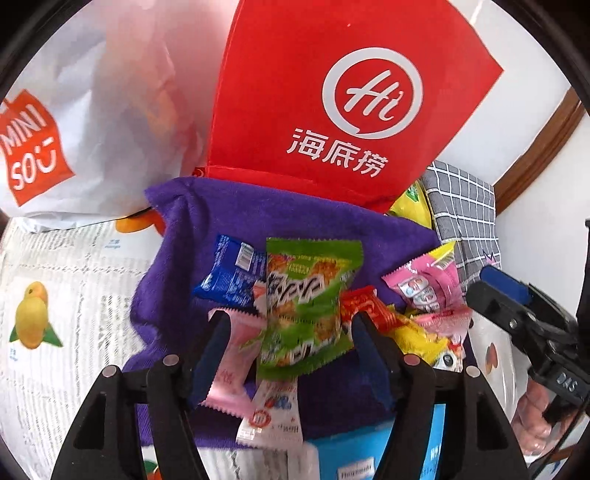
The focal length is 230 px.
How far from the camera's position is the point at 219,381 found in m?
0.115

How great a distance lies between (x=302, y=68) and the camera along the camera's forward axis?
11.1 centimetres

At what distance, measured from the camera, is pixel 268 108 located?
0.139 meters

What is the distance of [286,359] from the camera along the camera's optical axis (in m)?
0.130

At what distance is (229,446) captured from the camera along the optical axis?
0.093m

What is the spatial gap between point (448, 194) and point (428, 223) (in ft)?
0.285

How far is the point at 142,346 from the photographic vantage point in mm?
130

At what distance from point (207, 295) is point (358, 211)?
175mm

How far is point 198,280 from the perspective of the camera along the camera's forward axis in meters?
0.161

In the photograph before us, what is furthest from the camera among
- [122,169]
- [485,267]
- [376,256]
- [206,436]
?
[376,256]

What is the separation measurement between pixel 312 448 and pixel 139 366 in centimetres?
10.9

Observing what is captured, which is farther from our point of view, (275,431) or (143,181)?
(143,181)

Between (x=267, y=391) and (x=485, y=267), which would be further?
(x=485, y=267)

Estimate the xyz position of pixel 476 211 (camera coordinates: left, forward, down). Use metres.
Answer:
(-0.391, 0.352, -0.095)

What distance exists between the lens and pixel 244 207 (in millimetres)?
202

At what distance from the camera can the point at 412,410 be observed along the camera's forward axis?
1.95 inches

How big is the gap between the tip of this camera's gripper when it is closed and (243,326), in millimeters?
29

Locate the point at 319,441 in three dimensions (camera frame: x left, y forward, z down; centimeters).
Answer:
(-1.7, 10.1, 10.9)

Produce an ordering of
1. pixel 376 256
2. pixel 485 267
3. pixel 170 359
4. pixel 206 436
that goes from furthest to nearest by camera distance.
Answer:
pixel 376 256, pixel 485 267, pixel 206 436, pixel 170 359

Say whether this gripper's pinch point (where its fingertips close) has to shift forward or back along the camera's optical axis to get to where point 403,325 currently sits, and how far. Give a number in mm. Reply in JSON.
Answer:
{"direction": "forward", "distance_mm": 35}

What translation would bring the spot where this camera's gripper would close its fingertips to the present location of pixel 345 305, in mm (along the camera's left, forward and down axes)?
(-44, 47, 5)

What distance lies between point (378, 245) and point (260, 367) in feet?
0.658

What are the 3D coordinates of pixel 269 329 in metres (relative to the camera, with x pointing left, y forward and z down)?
(0.014, 0.134, 0.045)

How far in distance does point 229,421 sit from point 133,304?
0.095 m

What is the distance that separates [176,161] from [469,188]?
0.483 meters

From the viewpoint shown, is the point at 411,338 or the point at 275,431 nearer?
the point at 275,431

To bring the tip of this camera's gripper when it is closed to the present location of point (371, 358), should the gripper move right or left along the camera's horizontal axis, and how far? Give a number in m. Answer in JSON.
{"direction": "right", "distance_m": 0.034}
